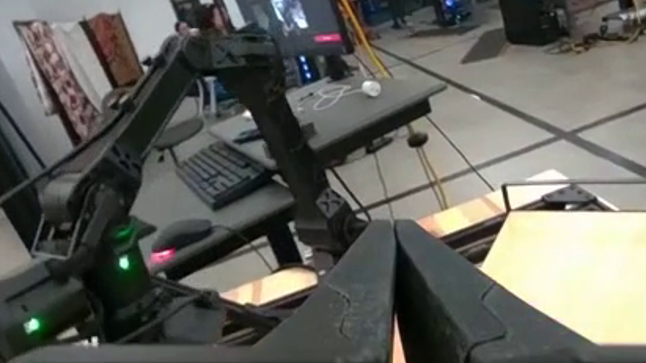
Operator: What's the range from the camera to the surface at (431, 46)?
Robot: Depth: 215.8 in.
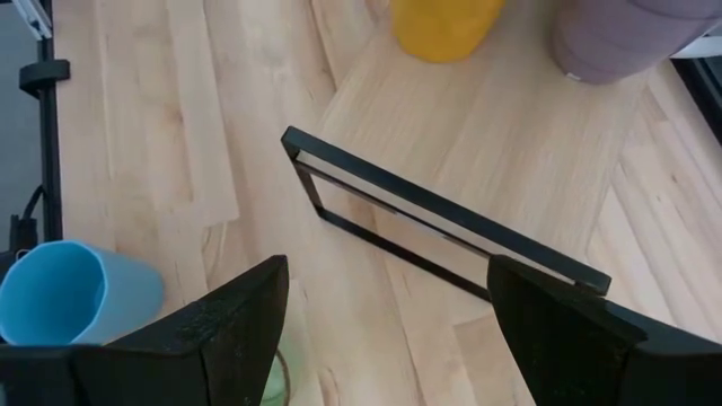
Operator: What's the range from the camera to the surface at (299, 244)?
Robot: Depth: 15.2 in.
